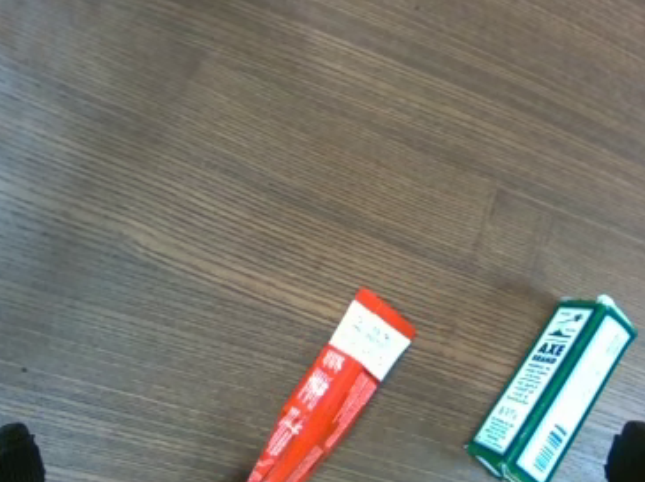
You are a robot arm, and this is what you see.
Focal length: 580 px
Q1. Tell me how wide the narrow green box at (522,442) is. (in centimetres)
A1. 3.9

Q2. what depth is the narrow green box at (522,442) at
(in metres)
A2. 0.254

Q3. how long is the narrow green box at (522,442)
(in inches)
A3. 3.8

